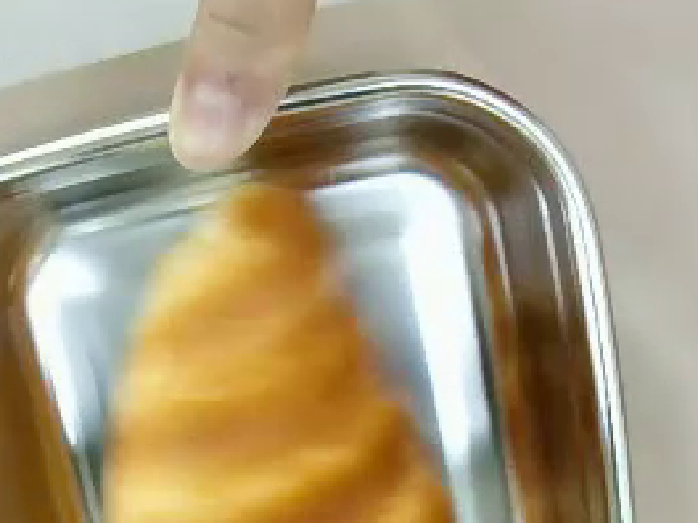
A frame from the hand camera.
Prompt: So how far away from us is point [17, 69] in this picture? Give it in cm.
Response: 110.5 centimeters.

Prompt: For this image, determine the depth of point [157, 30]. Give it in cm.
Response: 110.0 centimeters.

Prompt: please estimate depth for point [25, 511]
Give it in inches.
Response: 7.7 inches.

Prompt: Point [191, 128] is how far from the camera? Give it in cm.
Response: 14.7 centimeters.

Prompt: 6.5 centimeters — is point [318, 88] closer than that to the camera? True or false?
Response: False.

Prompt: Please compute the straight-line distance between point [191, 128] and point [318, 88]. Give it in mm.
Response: 22 millimeters.

